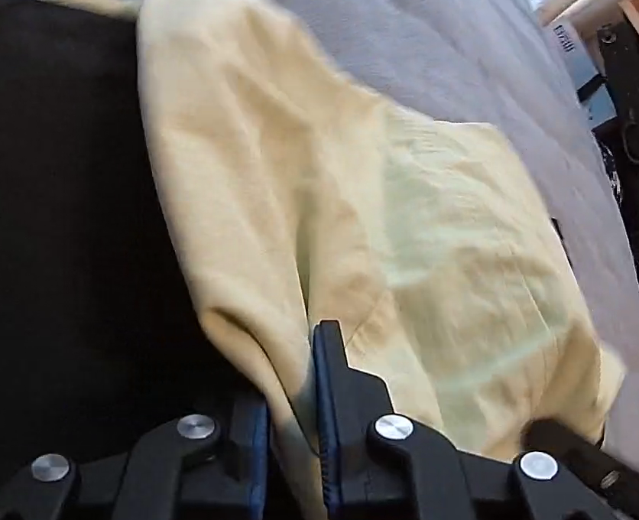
What distance is the spot at pixel (124, 25) from the camera at? Tell me briefly.
Close to 0.166 meters.
Compare the spot at pixel (543, 126) with the spot at pixel (83, 34): which one is closer to the camera? Tell me briefly.
The spot at pixel (83, 34) is closer.
How far away from the viewer does the spot at pixel (342, 70) sit? Tell me briefly.
It's roughly 0.278 meters from the lens.
Compute the depth of the spot at pixel (595, 469) in camera coordinates. Tell me briefly.
It's about 0.151 meters away.
